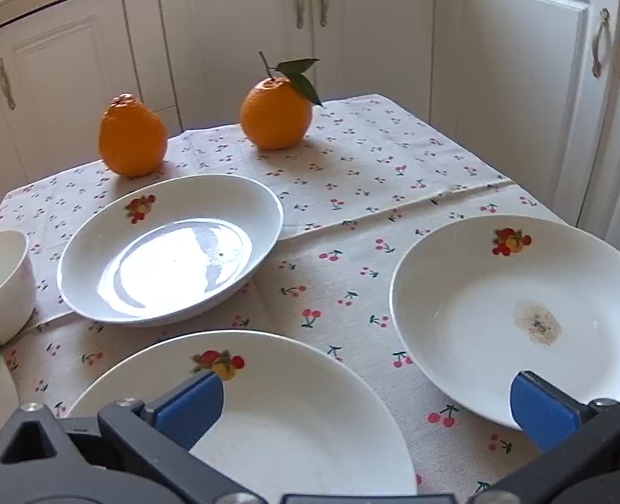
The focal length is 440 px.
Seen from the camera, the cherry-print tablecloth seen at (325, 281) lies at a depth of 311 millimetres.
Measured in 3D, the distance from the spot at pixel (168, 2) to the cherry-print tablecloth seen at (325, 281) is 924 millimetres.
Seen from the camera, the spot at pixel (577, 77) lies at a depth of 726 millimetres.
The camera depth at the spot at pixel (517, 449) is 192 millimetres.
The camera depth at the spot at pixel (375, 459) is 180 millimetres.
The spot at pixel (551, 45) appears at a camera distance of 759 millimetres.
In camera coordinates, the spot at pixel (250, 269) has a depth of 276 millimetres.
